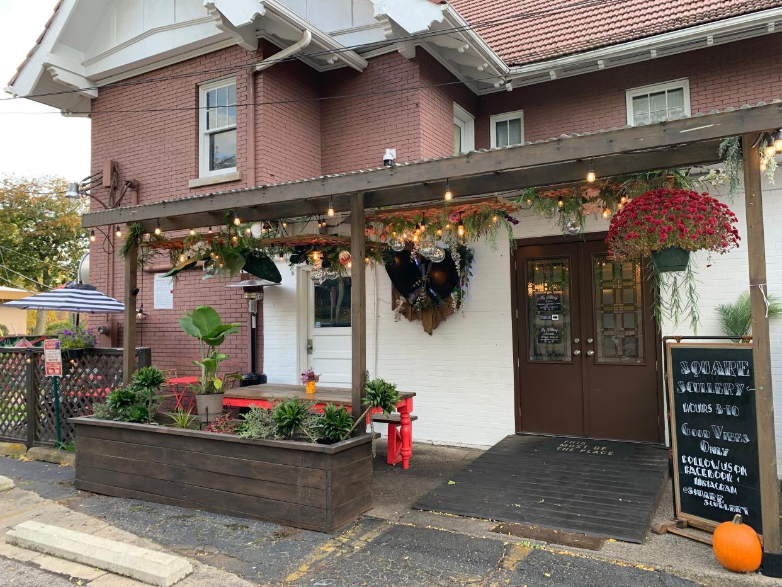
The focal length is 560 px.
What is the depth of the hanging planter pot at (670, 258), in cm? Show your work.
Opposite edges: (651, 260), (690, 258)
Physical size ≈ 28.7 cm
Apparent size = √((690 - 651)² + (260 - 258)²) = 39 px
Distance = focal length × physical size / apparent size = 560 × 28.7 / 39 = 412.1 cm
